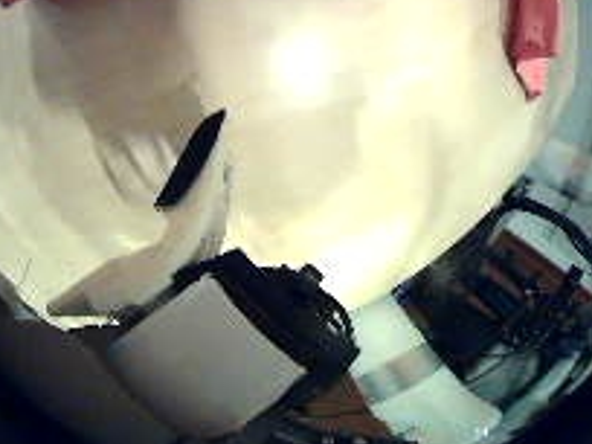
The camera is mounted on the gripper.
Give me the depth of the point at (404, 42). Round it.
7 cm.
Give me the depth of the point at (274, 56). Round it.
7 cm.
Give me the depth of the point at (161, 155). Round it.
8 cm.
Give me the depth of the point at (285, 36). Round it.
6 cm.
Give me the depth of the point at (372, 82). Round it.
8 cm.
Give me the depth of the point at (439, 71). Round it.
9 cm.
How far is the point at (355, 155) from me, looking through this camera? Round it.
11 cm.
